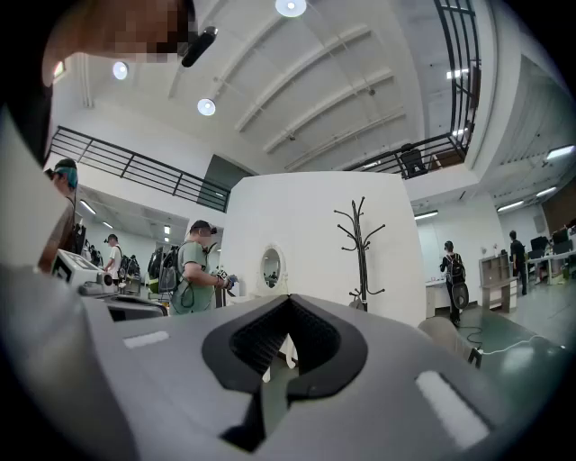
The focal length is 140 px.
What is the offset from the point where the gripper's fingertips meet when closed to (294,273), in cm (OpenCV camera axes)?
(6.2, 50.1, 152.8)

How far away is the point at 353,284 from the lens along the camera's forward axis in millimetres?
1137

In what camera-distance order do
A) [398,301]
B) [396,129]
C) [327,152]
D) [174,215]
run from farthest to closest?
[327,152], [396,129], [174,215], [398,301]

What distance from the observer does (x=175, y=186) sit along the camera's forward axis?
3.12m

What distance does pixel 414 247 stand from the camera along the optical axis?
85.8 cm

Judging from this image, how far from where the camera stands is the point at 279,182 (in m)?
2.39

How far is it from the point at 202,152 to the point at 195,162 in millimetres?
527

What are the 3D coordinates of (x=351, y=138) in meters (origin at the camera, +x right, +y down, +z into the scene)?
(2.423, -3.590, 4.541)

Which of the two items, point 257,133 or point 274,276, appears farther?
point 257,133

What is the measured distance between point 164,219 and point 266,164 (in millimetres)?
4735

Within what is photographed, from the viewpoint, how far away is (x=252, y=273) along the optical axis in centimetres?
223.5

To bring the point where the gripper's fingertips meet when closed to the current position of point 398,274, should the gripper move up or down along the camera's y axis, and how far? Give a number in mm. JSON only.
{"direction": "down", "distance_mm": 315}

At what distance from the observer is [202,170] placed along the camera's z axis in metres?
3.85

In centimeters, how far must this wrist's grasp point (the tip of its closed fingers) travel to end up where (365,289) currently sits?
95.7

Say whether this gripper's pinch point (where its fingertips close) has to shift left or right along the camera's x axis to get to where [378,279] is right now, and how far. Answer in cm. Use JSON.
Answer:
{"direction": "right", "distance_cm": 75.5}

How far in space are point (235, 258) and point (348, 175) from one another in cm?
266.0

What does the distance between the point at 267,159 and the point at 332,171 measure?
5.26 m

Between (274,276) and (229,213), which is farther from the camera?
(229,213)

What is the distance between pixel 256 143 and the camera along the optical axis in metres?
5.39

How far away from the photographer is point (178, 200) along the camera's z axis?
3090 millimetres

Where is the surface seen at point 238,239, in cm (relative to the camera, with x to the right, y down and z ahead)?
(-114.6, 25.3, 291.3)

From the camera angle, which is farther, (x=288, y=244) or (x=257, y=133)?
(x=257, y=133)

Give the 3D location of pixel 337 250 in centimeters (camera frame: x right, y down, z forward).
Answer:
(48.5, 22.6, 133.2)

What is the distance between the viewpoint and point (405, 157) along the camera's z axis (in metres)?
2.18

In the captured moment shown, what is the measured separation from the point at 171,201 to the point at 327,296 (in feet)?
13.79

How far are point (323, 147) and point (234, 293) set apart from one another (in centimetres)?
596.8

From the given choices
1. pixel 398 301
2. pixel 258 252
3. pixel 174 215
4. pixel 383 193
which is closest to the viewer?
pixel 398 301
